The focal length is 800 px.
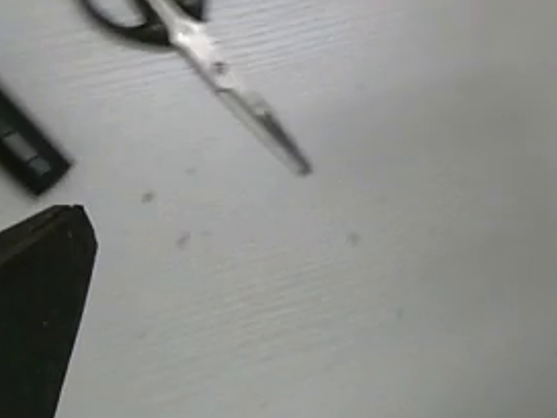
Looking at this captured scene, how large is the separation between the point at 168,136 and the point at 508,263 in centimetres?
20.0

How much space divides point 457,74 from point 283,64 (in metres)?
0.105

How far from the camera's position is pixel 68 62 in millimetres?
397

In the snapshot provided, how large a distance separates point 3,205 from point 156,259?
7.4cm

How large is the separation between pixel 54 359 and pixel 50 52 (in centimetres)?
28.4

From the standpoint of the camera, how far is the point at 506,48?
465mm

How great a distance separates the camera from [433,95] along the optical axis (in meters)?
0.448

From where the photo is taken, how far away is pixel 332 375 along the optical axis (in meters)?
0.412

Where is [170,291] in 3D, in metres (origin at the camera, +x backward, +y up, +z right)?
(-0.396, -0.039, -0.051)

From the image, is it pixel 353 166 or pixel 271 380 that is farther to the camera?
pixel 353 166

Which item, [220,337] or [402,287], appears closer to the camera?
[220,337]

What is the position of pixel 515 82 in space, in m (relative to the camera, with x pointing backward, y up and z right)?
(-0.463, 0.075, 0.141)

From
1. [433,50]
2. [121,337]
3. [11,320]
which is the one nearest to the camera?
[11,320]

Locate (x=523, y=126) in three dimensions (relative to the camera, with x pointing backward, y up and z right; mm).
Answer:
(-461, 49, 145)

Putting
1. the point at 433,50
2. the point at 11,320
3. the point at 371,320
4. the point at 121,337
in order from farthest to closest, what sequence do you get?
the point at 433,50 > the point at 371,320 > the point at 121,337 > the point at 11,320

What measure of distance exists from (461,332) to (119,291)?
0.180 metres

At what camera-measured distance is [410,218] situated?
43.4 cm

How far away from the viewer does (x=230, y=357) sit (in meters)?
0.400

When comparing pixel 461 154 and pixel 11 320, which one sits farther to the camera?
pixel 461 154

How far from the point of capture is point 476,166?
17.67 inches

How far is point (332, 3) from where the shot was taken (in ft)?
1.440

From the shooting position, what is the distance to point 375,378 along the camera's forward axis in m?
0.417

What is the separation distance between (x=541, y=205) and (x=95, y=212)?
0.815ft
